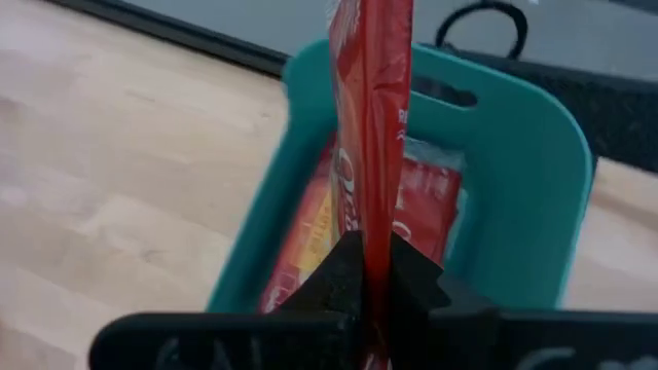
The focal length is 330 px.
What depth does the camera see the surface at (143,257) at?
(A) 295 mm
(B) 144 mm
A
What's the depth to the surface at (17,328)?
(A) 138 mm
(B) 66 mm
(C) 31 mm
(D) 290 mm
D
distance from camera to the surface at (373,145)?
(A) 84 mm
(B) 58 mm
A
